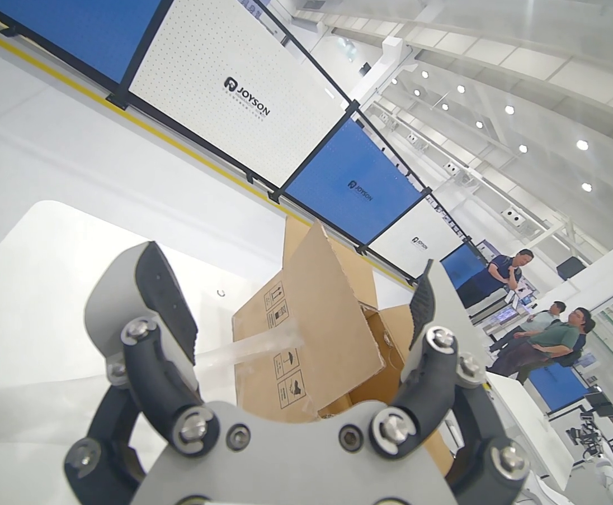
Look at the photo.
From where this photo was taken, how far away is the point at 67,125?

approximately 1331 mm

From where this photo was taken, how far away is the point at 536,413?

approximately 1636 mm

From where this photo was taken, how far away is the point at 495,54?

approximately 4550 mm

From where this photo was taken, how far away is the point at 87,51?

approximately 1542 mm

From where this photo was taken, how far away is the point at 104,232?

approximately 442 mm

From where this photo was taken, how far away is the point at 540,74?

approximately 4116 mm

